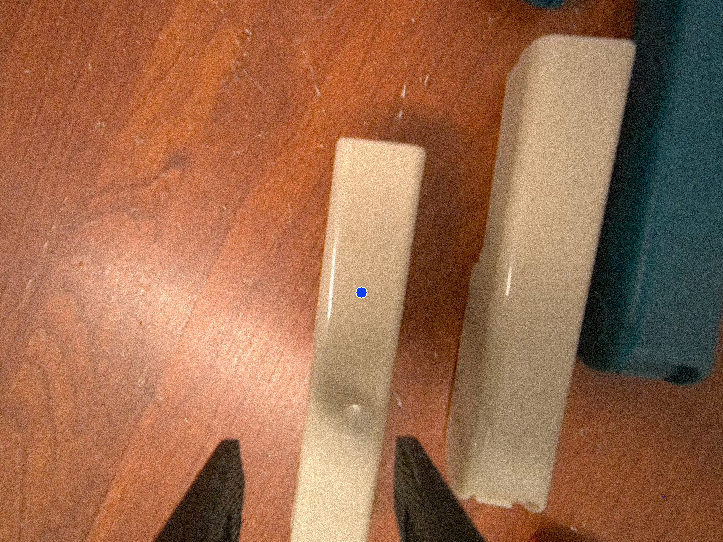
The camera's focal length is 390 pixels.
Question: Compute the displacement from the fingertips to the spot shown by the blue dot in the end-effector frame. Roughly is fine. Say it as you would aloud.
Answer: Right nine millimetres, up twenty-four millimetres, forward thirty-seven millimetres.

